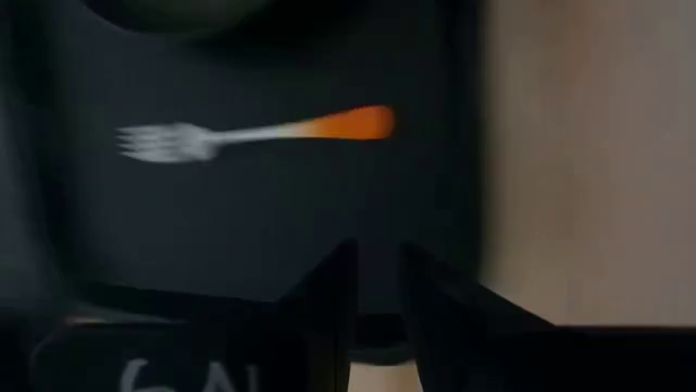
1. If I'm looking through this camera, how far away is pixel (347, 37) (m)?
0.200
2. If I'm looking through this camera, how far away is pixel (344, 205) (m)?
0.214
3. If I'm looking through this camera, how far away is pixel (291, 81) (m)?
0.217
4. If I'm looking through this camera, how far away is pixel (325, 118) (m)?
0.211
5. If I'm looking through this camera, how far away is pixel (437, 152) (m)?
0.189
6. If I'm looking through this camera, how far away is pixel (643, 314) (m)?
0.163
